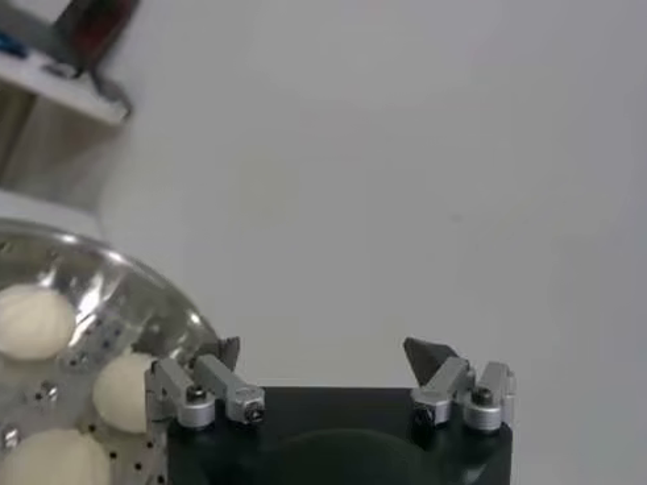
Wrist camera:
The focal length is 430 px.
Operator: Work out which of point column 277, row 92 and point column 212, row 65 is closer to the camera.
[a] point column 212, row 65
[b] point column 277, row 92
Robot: b
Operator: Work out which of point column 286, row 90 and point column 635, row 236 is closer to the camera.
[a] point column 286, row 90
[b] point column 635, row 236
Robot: b
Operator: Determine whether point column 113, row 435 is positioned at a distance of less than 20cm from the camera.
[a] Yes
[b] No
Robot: b
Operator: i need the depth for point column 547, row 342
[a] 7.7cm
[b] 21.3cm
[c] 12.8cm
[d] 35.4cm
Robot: d
